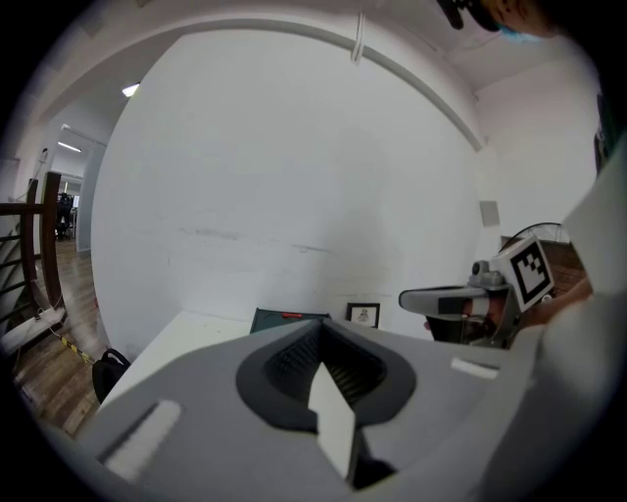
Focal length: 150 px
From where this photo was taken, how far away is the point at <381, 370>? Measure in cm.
Somewhere near 5.0 cm.

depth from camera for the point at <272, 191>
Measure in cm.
Its depth is about 41.8 cm.

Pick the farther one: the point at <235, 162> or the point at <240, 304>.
My answer is the point at <240, 304>.

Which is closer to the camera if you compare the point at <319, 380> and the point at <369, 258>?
Looks like the point at <319, 380>.

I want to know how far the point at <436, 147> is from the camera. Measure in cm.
Around 57.7 cm.

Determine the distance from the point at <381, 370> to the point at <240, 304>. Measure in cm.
About 48.7 cm, straight-line.

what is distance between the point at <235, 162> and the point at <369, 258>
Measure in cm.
Straight line: 55.7 cm.

